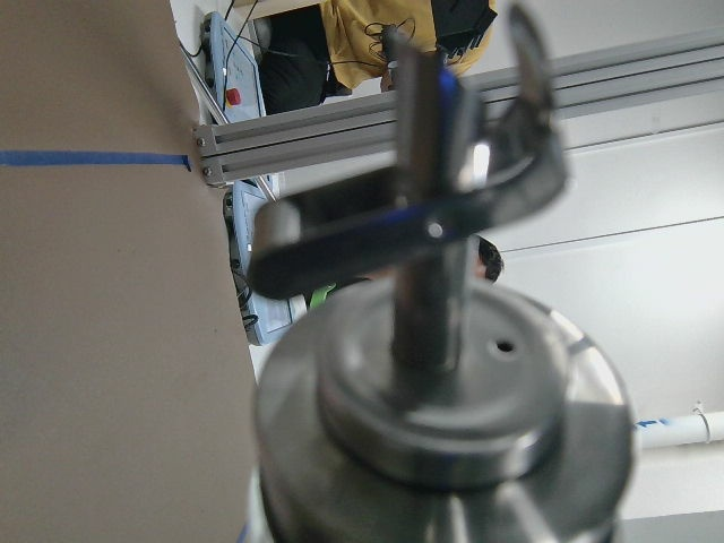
depth at the spot at <601, 432> - 4.8 inches
additional distance the spot at <135, 284> beyond the spot at <519, 423> - 12.4 inches
the spot at <526, 312> range from camera - 5.7 inches
camera range to the spot at <456, 413> - 4.7 inches
